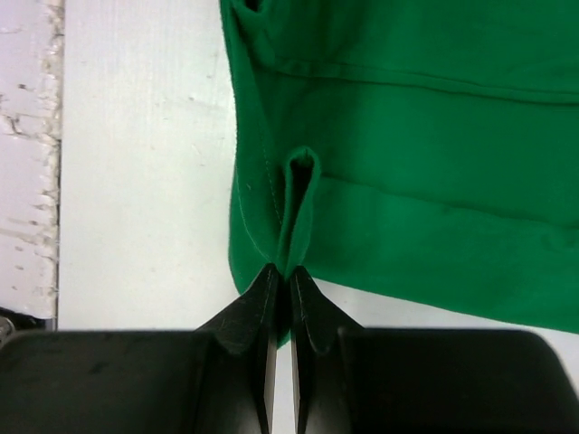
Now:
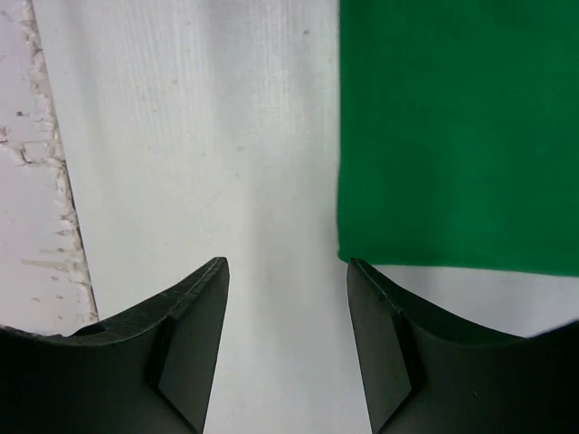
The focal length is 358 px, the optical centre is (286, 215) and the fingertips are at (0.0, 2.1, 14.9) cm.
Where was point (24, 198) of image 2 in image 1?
[5, 166]
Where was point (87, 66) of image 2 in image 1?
[107, 62]
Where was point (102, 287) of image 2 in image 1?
[70, 264]
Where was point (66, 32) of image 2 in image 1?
[94, 27]
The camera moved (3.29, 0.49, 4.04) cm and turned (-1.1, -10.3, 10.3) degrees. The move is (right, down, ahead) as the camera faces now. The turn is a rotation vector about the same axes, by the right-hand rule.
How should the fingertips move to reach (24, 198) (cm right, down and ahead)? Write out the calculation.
In image 1: (5, 166)
Lens distortion: small
With the camera's turn undone = (5, 166) rotated by (1.1, 10.3, -10.3) degrees = (92, 205)
Parallax in x = 92 - 24 = 68 px
Pixels from centre = 92 - 286 = -194 px
Depth = (focal length * move right - pixels from centre * move ahead) / parallax = (358 * 3.29 - (-194) * 4.04) / 68 = (1177.82 - (-783.76)) / 68 = 1961.58 / 68 = 28.8 cm
Right of the camera ≈ -21.4 cm
Down from the camera ≈ -1.4 cm
Offset = (right, down, depth) - fingertips = (-21.4, -1.4, 28.8) - (0.0, 2.1, 14.9) = (-21.4, -3.5, 13.9) cm
Would closing now pinch that exact spot? no
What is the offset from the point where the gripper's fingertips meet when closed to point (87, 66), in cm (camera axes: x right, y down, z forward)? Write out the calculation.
In image 1: (107, 62)
Lens distortion: small
With the camera's turn undone = (107, 62) rotated by (1.1, 10.3, -10.3) degrees = (158, 92)
Parallax in x = 158 - 87 = 71 px
Pixels from centre = 158 - 286 = -128 px
Depth = (focal length * move right - pixels from centre * move ahead) / parallax = (358 * 3.29 - (-128) * 4.04) / 71 = (1177.82 - (-517.12)) / 71 = 1694.94 / 71 = 23.9 cm
Right of the camera ≈ -13.5 cm
Down from the camera ≈ -10.1 cm
Offset = (right, down, depth) - fingertips = (-13.5, -10.1, 23.9) - (0.0, 2.1, 14.9) = (-13.5, -12.2, 9.0) cm
Would closing now pinch that exact spot? no
